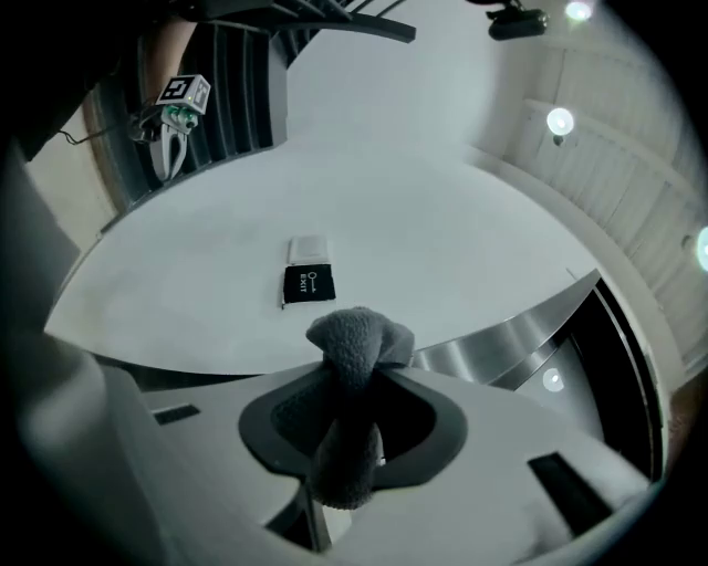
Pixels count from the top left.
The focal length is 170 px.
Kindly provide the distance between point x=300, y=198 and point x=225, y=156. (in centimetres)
Best guess: 125.8 centimetres.
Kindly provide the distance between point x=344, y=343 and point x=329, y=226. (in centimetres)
Best guess: 34.6 centimetres.
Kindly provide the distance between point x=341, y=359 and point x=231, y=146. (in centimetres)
Best guess: 183.6 centimetres.
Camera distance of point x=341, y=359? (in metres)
Roughly 0.087 metres.
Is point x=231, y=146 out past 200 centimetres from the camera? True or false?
False.
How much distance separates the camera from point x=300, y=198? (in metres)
Its depth is about 0.488 metres.
